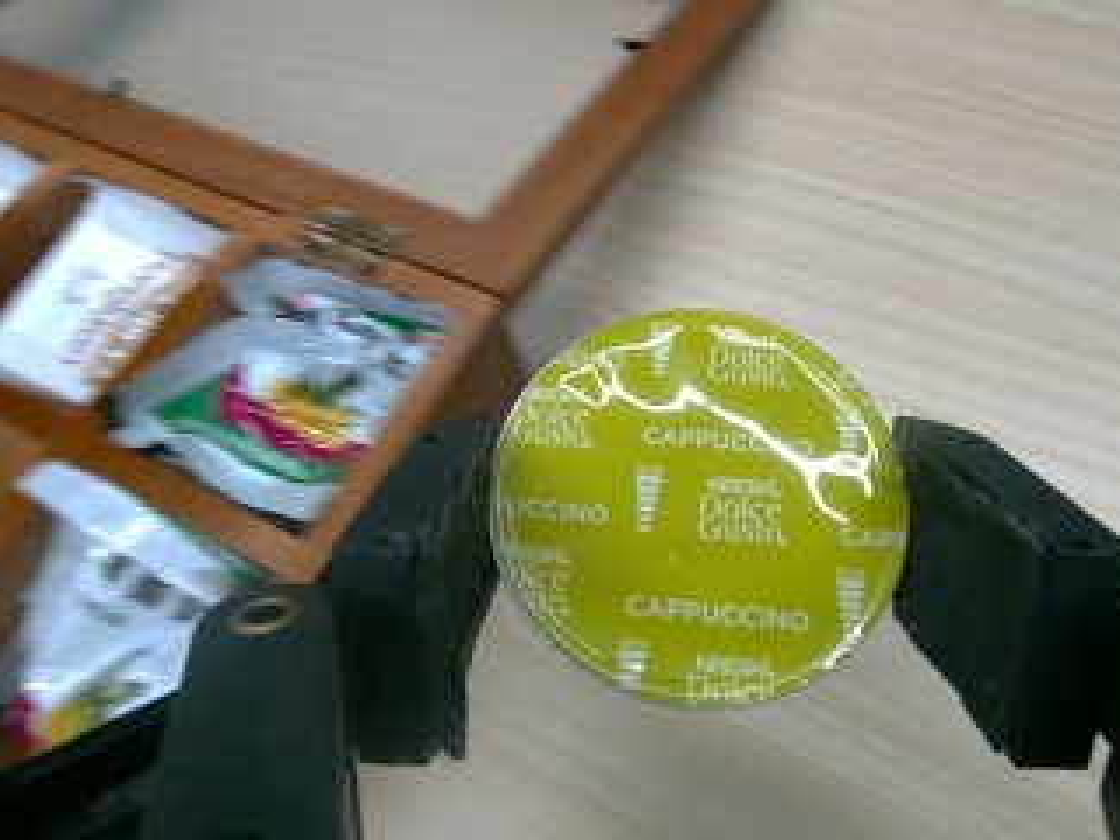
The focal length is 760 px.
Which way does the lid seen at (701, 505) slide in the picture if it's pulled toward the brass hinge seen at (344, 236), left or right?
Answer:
left
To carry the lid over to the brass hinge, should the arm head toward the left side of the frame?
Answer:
yes
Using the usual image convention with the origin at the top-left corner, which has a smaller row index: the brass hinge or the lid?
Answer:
the brass hinge
